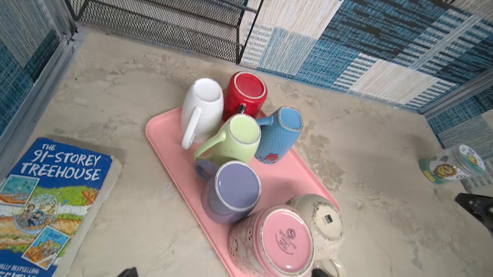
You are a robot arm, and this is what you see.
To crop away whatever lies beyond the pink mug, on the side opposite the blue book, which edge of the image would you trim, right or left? right
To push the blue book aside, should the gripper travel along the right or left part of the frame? left
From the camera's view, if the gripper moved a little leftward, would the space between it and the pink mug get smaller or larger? larger
